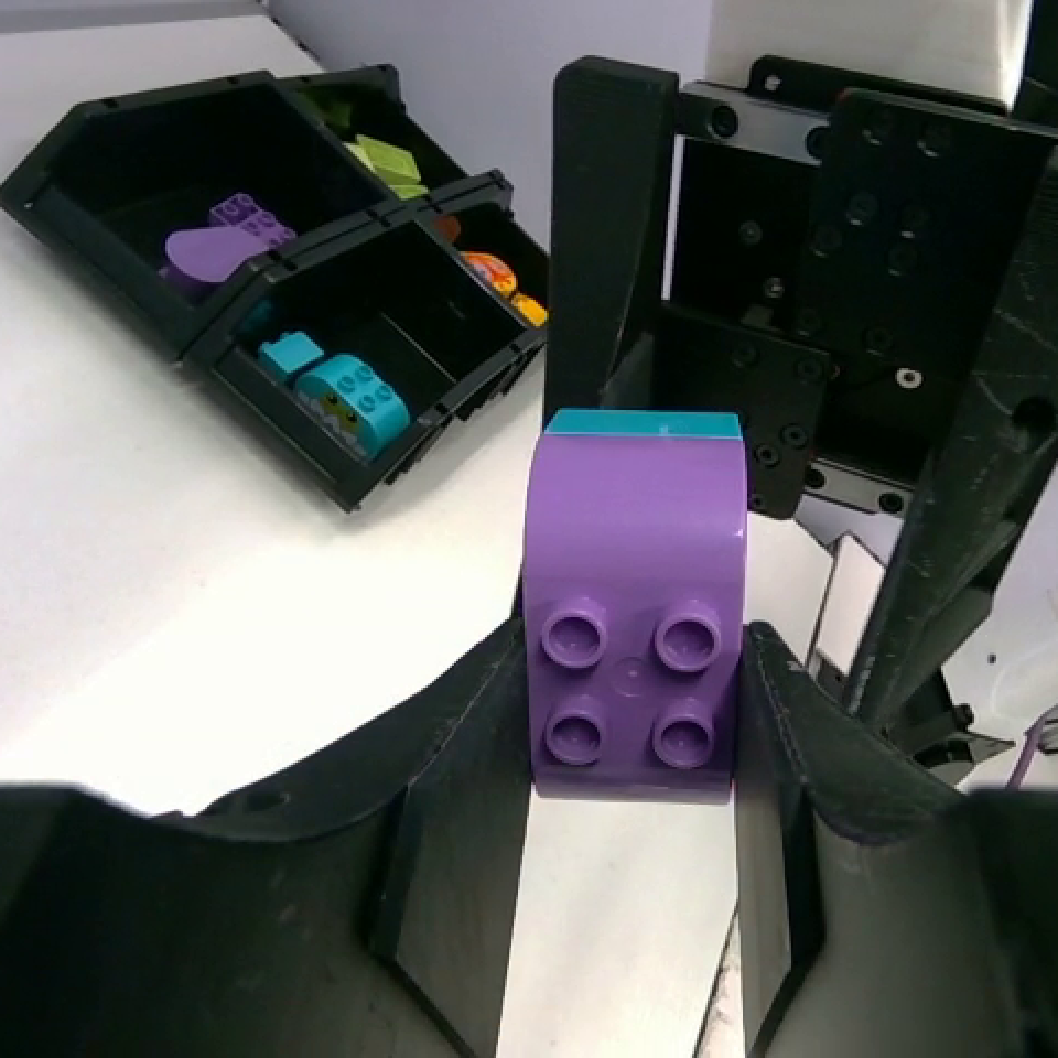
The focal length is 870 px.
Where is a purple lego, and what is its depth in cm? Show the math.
Location: (635, 501)
Opposite edges: (525, 603), (741, 608)
Apparent size = √((741 - 525)² + (608 - 603)²) = 216 px
Actual size ≈ 3.0 cm
Distance from the camera = focal length × actual size / apparent size = 870 × 3.0 / 216 = 12.1 cm
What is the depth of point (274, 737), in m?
0.408
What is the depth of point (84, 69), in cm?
56.0
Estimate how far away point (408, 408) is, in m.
0.569
